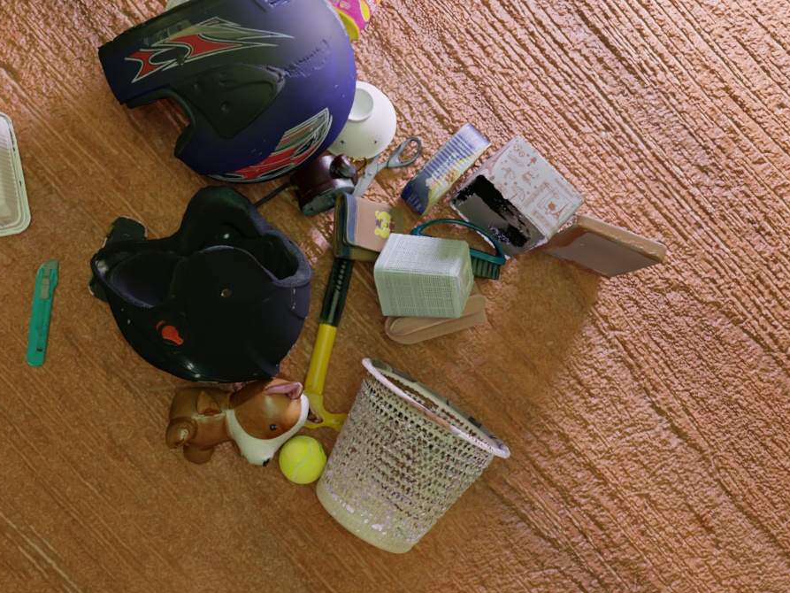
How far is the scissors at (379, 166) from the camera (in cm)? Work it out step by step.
Edge pixels: (348, 193), (422, 143)
Actual size across the line of sight ≈ 13.0 cm
Size in the image = √((422 − 348)² + (193 − 143)²) = 89 px
Focal length ≈ 810 px
Distance from the camera = focal length × actual size ÷ size in the image = 810 × 13.0 ÷ 89 = 118.3 cm
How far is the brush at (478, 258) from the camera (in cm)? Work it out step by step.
Edge pixels: (417, 225), (498, 278)
Actual size across the line of sight ≈ 13.9 cm
Size in the image = √((498 − 417)² + (278 − 225)²) = 97 px
Distance from the camera = focal length × actual size ÷ size in the image = 810 × 13.9 ÷ 97 = 116.1 cm
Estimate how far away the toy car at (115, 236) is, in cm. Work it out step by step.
Edge pixels: (136, 219), (90, 292)
Actual size across the line of sight ≈ 11.9 cm
Size in the image = √((136 − 90)² + (292 − 219)²) = 86 px
Distance from the camera = focal length × actual size ÷ size in the image = 810 × 11.9 ÷ 86 = 112.1 cm
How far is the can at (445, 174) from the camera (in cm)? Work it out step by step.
Edge pixels: (479, 132), (409, 206)
Actual size across the line of sight ≈ 14.7 cm
Size in the image = √((479 − 409)² + (206 − 132)²) = 102 px
Distance from the camera = focal length × actual size ÷ size in the image = 810 × 14.7 ÷ 102 = 116.7 cm
